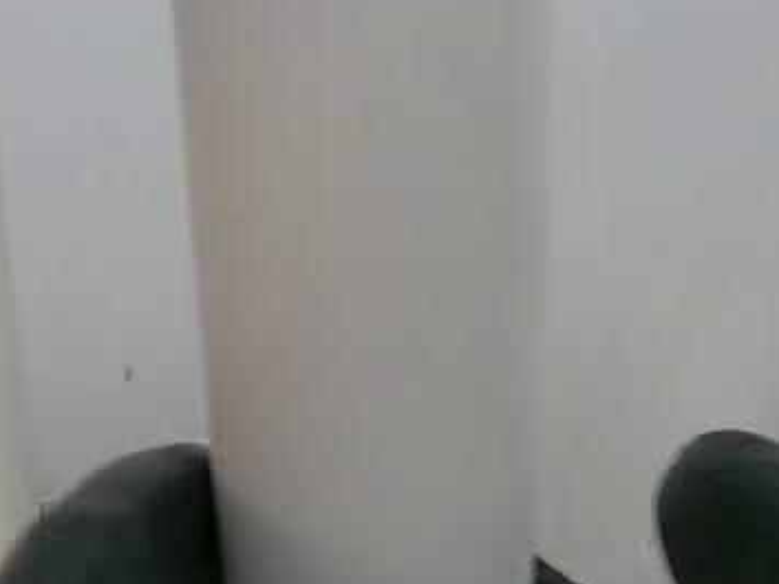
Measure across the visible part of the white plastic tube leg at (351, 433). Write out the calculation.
Physical span ≈ 3.0 cm
Endpoints: (214, 436), (529, 431)
Span in the image = sqrt((529 - 214)^2 + (436 - 431)^2) = 315 px
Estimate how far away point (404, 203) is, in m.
0.072
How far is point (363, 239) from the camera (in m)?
0.073
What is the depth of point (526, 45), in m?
0.073
